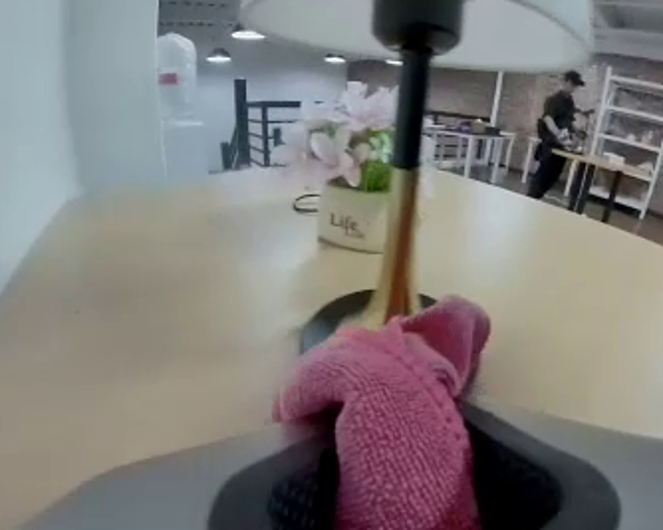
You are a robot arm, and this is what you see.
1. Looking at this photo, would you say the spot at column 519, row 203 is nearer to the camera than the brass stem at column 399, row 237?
No
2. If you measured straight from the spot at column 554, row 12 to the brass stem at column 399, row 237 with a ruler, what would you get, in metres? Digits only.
0.128
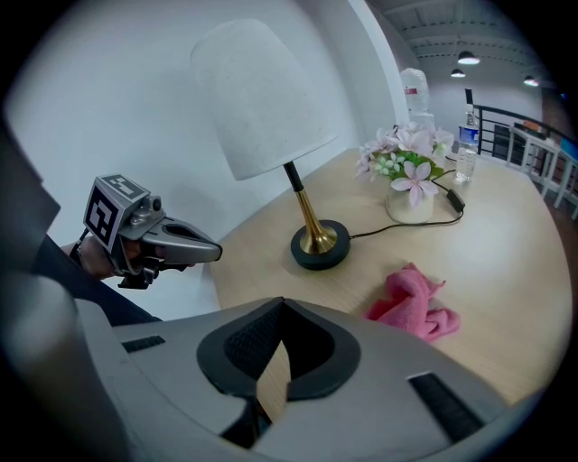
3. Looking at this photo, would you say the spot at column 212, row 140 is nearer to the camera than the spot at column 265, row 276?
No
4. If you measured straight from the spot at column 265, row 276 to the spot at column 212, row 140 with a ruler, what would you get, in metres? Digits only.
0.499
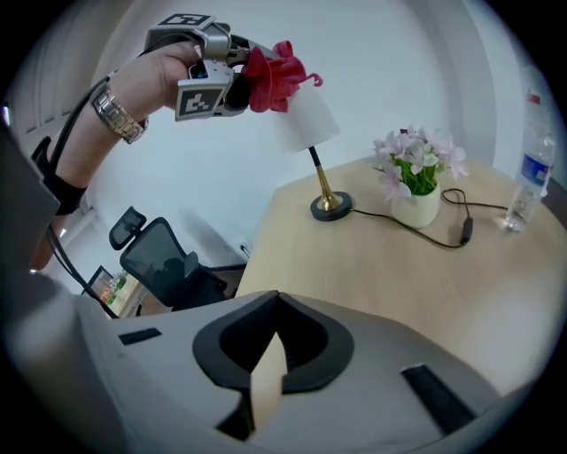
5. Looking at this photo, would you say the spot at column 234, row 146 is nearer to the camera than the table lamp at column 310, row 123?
No
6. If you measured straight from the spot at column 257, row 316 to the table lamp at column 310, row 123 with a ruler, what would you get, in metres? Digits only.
0.306
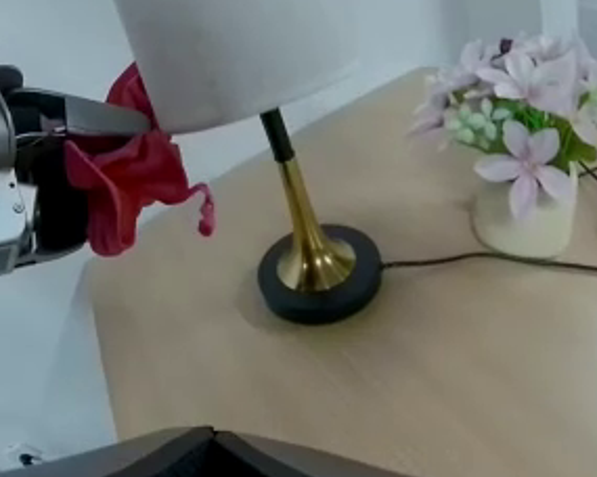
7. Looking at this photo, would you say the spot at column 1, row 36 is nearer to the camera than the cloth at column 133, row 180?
No
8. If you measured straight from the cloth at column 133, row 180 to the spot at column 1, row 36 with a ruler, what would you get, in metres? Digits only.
0.480
